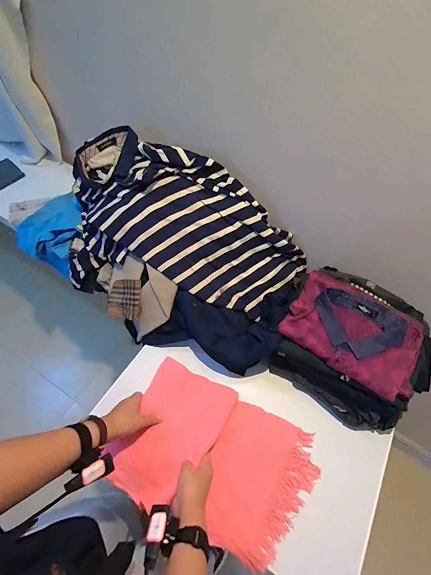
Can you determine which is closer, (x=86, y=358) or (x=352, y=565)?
(x=352, y=565)

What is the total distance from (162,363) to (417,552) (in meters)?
1.255

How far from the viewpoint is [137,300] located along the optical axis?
0.715 metres

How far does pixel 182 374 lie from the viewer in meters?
0.687

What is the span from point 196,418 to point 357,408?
13.68 inches

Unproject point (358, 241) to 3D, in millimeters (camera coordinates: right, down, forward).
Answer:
(381, -122, 785)

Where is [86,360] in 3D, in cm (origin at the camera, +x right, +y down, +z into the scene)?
(-60.6, 34.0, 138.1)

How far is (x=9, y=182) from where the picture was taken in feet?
3.256

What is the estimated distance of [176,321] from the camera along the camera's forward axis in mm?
736

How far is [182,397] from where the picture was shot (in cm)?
65.9

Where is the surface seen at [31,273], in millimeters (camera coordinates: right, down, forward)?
(-1049, -78, 1678)

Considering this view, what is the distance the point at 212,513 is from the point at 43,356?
1.183 m

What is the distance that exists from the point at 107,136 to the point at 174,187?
22.4cm

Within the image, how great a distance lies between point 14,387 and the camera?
1316 millimetres

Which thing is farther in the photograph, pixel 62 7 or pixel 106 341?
pixel 106 341

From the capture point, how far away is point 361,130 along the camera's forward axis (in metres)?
0.666

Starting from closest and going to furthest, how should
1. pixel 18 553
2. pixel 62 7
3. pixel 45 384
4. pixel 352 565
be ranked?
1. pixel 18 553
2. pixel 352 565
3. pixel 62 7
4. pixel 45 384

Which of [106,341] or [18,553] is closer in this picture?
[18,553]

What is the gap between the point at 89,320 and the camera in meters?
1.444

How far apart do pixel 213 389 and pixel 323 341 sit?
0.266m

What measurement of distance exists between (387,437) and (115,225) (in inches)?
30.80

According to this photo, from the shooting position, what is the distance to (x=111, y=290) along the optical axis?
0.761 m

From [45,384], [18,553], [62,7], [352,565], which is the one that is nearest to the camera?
[18,553]
